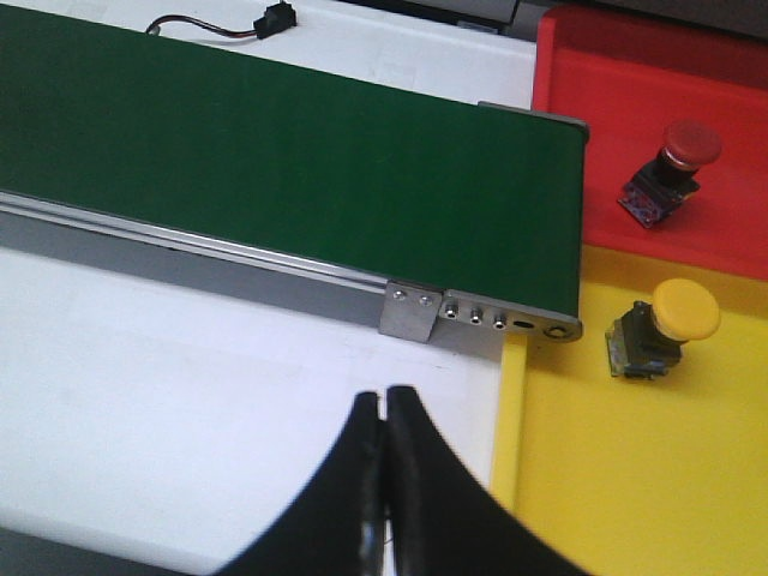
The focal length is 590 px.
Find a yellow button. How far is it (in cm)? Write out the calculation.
Position in the image: (687, 312)
Edges: (653, 309), (719, 309)
Apparent size = 719 − 653 = 66 px
Real size ≈ 3.7 cm
Depth = focal length × real size ÷ apparent size = 590 × 3.7 ÷ 66 = 33.1 cm
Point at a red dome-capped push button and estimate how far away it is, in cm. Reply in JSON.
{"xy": [691, 143], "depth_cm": 39.3}
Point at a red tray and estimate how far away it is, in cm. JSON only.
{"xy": [630, 75], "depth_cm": 54.0}
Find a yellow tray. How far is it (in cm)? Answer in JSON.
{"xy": [639, 477], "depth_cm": 35.8}
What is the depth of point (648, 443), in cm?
36.9
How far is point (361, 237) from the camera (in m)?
0.35
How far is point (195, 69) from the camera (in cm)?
40.1
